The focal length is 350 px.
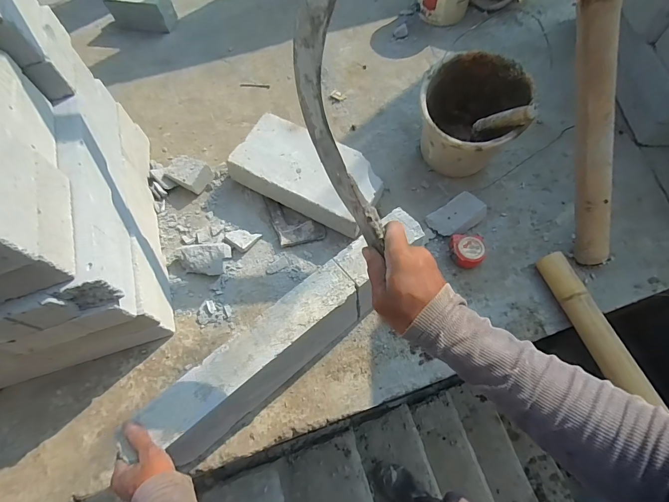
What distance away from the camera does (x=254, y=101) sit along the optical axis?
1104 millimetres

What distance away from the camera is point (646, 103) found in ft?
3.131

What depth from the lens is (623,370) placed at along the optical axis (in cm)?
66.7

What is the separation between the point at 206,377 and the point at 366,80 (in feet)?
3.273

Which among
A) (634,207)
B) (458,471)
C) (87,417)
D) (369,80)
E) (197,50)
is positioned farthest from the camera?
(458,471)

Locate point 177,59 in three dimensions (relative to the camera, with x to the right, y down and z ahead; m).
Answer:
(-0.556, -0.676, 1.225)

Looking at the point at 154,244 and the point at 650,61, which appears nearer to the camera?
the point at 154,244

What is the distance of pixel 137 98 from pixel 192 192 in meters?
0.448

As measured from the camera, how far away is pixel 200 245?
2.678ft

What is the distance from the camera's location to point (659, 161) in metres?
0.927

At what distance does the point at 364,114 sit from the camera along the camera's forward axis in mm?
1055

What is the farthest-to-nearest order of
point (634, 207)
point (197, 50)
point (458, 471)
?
1. point (458, 471)
2. point (197, 50)
3. point (634, 207)

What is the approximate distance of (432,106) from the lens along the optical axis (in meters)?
0.932

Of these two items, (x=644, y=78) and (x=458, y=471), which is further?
(x=458, y=471)

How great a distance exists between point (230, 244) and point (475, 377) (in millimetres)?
656

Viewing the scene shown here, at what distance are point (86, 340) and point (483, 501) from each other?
1498 millimetres

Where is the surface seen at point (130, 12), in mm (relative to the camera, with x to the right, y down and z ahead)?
(-722, -844, 1227)

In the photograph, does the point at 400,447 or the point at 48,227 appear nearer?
the point at 48,227

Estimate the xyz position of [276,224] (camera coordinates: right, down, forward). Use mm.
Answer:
(-146, -66, 872)

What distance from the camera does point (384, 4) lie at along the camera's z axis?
1.343 metres

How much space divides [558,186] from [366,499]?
1.045 m

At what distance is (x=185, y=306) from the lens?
80.6 cm

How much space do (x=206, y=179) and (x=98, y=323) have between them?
1.472ft
